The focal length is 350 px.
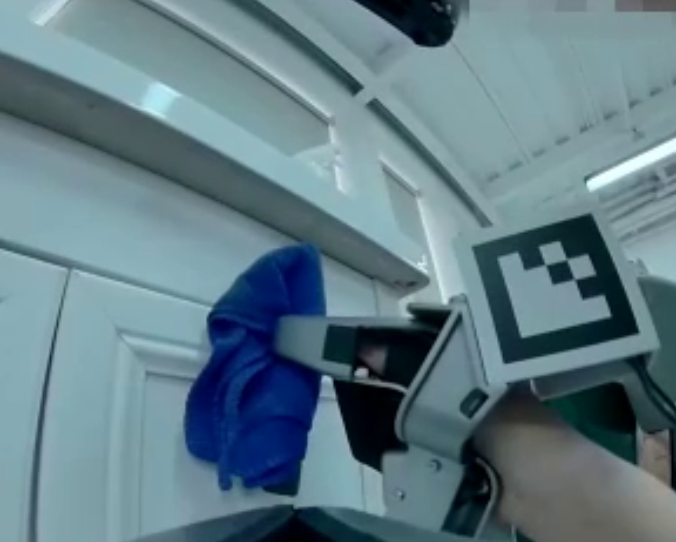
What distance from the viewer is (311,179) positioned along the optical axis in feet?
0.979

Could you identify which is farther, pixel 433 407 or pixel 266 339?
pixel 266 339

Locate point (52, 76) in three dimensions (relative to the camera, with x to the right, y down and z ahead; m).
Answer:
(-0.162, -0.125, 0.166)

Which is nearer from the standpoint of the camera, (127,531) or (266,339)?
(127,531)

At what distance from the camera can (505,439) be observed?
0.133 meters

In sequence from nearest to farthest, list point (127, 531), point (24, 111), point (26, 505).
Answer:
point (26, 505), point (127, 531), point (24, 111)

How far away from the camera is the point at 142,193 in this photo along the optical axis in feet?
0.714

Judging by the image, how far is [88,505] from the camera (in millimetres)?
118

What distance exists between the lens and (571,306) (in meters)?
0.119

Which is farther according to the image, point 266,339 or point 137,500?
point 266,339

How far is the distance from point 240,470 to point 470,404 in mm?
128

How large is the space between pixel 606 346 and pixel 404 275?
0.311 meters

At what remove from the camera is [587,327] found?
11.4 centimetres

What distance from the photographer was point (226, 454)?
169 mm

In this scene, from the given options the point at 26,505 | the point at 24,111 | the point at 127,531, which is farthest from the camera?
the point at 24,111

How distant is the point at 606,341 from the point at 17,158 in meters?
0.298

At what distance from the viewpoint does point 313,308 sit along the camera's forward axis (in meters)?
0.218

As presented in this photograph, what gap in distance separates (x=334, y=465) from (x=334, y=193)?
23.2cm

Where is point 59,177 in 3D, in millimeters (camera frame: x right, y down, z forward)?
(-163, -64, 178)

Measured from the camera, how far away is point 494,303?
130 mm

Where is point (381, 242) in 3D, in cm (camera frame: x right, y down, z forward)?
(4.5, -2.9, 37.0)

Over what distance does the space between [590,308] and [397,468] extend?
0.339ft

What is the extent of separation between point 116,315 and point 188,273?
0.060m
